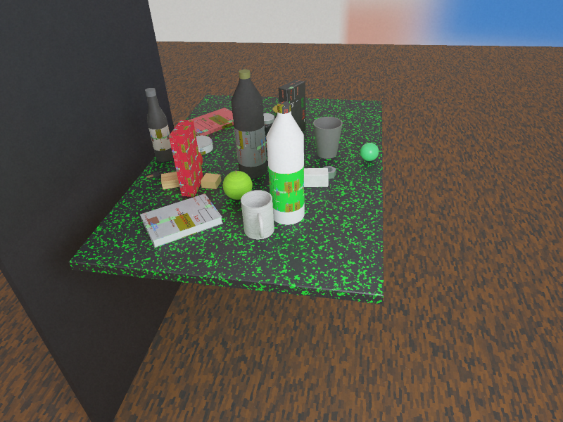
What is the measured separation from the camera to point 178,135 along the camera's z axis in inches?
44.35

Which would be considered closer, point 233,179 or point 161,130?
point 233,179

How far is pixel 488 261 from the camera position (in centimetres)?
226.8

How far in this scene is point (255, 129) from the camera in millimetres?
1216

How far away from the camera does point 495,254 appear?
2.312 metres

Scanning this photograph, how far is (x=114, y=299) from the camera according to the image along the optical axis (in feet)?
5.251

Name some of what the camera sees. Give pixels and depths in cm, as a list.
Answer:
- book (180,219): 111.8 cm
- mug (257,215): 102.2 cm
- block (210,181): 125.9 cm

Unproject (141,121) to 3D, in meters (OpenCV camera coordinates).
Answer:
(-0.550, -0.352, 1.693)

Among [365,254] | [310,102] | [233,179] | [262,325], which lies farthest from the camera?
[262,325]

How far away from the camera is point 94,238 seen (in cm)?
110.7

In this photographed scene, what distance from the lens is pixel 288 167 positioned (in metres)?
1.018

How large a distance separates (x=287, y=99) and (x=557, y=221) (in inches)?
77.88

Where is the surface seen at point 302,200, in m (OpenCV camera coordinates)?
(0.053, -0.026, 1.103)

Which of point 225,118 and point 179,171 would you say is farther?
point 225,118

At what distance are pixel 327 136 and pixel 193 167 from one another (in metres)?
0.416

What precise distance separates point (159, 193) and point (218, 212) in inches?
9.29

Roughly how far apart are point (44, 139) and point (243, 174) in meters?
0.553

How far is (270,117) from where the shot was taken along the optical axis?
1.409 metres
